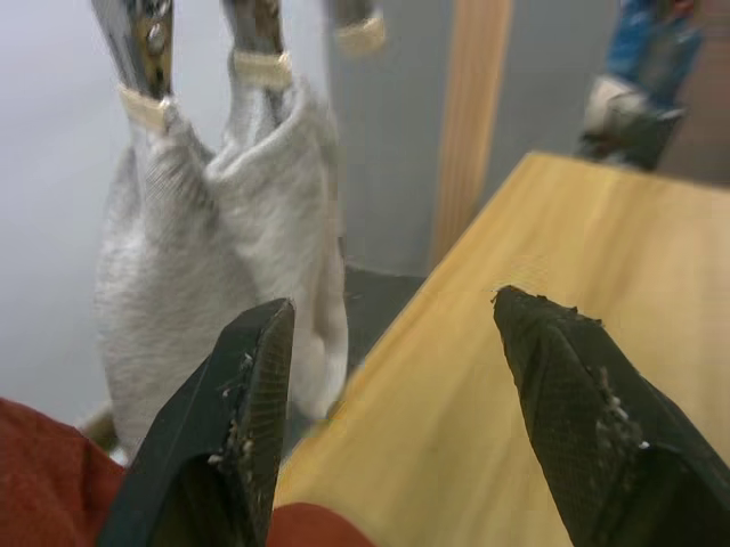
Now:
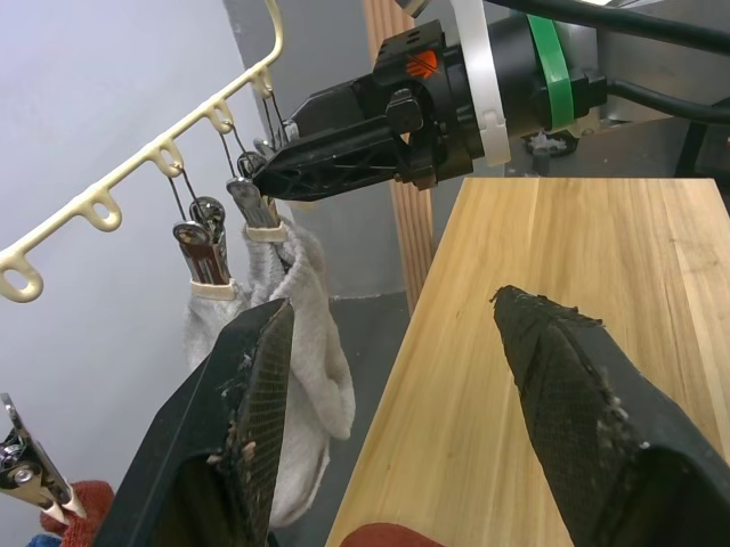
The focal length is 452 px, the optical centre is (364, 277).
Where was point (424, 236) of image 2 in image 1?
[465, 203]
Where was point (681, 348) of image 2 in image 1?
out of view
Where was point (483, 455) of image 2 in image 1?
[470, 461]
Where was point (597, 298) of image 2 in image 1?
[659, 315]
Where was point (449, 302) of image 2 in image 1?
[477, 277]
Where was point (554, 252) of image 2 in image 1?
[617, 252]
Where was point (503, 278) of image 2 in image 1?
[548, 266]
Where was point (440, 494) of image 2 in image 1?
[405, 493]
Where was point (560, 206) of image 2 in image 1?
[636, 205]
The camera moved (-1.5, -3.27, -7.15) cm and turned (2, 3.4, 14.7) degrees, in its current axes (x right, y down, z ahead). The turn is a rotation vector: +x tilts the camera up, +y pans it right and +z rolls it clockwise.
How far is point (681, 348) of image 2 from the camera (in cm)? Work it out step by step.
Same point in image 1: out of view, so can't triangulate
Estimated depth ≈ 35.7 cm
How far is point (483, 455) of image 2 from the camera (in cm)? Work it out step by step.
Same point in image 1: (470, 461)
Lens distortion: small
Corrected for the turn = (470, 461) rotated by (-2, -3.4, -14.7) degrees = (489, 447)
Parallax in y = 447 − 455 = -8 px, too small to triangulate
Estimated depth ≈ 32.9 cm
